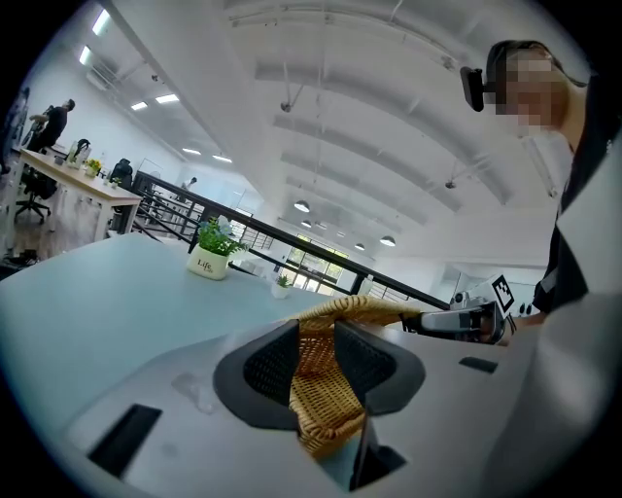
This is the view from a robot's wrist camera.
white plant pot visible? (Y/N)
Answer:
Y
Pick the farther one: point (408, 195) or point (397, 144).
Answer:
point (408, 195)
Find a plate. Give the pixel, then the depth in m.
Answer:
no plate in this image
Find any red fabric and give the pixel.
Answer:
not visible
